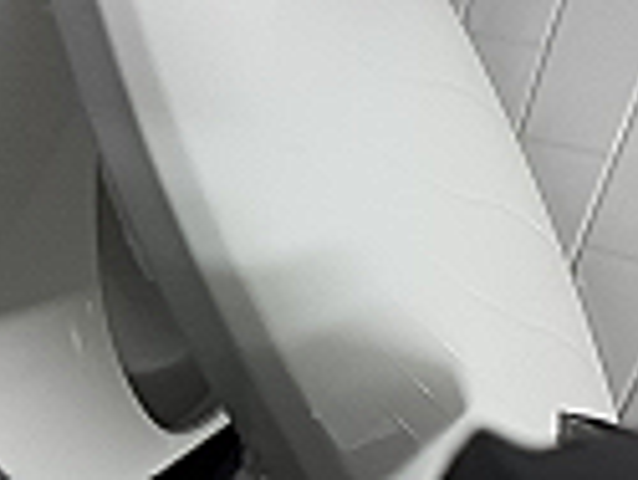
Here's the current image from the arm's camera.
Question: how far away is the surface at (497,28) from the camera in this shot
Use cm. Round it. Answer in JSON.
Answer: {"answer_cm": 41}

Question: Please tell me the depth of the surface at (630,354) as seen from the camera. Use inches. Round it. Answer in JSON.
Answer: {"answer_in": 15}

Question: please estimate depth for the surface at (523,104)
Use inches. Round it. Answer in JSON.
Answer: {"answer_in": 16}

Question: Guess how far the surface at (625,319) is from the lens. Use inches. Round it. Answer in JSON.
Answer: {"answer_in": 15}

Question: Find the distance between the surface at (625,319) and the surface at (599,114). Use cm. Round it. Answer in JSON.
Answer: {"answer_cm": 18}

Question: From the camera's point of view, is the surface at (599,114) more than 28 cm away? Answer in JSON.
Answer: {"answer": true}

